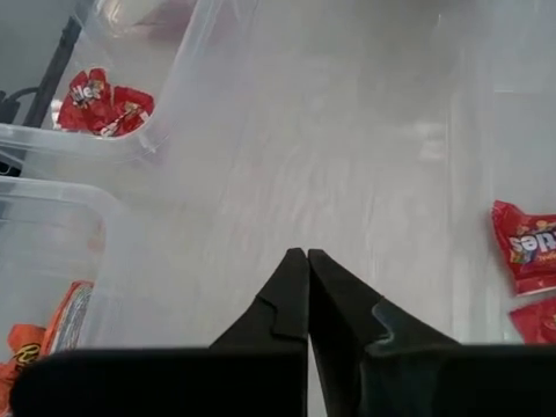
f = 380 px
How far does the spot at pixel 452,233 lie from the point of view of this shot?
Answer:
296 mm
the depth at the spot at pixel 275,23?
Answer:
407 mm
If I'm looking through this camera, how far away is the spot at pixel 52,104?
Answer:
418 mm
